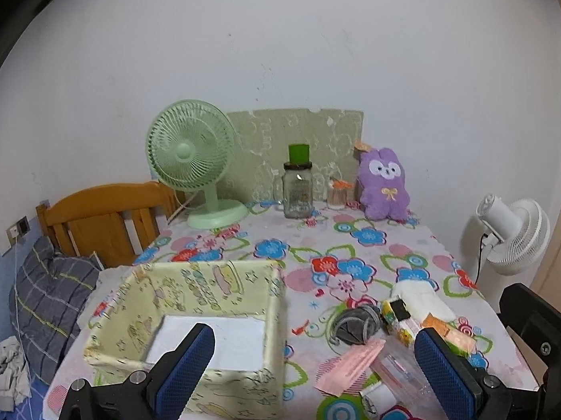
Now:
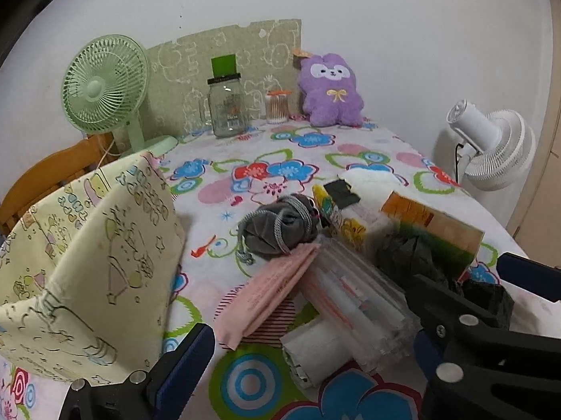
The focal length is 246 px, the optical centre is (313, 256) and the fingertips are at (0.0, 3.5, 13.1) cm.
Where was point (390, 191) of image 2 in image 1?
[427, 311]
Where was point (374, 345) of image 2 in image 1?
[412, 397]
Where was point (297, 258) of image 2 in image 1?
[372, 348]
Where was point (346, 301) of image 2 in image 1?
[397, 373]
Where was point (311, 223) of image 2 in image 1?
[378, 324]
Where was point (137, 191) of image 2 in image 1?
[281, 298]
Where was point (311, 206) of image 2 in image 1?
[380, 314]
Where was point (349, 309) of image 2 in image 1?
[399, 377]
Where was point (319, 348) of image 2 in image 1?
[384, 398]
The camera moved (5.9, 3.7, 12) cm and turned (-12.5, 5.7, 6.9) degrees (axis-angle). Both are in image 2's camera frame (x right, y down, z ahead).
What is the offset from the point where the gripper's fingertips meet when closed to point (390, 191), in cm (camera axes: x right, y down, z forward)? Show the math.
In image 1: (427, 311)
Lens distortion: too large to triangulate
Estimated depth ≈ 22.0 cm
Right of the camera ≈ 7.3 cm
Down from the camera ≈ -6.1 cm
From the fingertips = (right, down, depth) − fingertips = (7.3, -6.1, 22.0) − (0.0, 3.5, 13.1) = (7.3, -9.6, 8.9) cm
Between the fingers? no
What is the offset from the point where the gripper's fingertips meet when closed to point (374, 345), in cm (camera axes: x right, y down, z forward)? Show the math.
In image 1: (412, 397)
Lens distortion: too large to triangulate
Estimated depth ≈ 11.3 cm
Right of the camera ≈ 3.0 cm
Down from the camera ≈ 4.4 cm
From the fingertips = (right, down, depth) − fingertips = (3.0, 4.4, 11.3) − (0.0, 3.5, 13.1) = (3.0, 0.9, -1.8) cm
Between the fingers? maybe
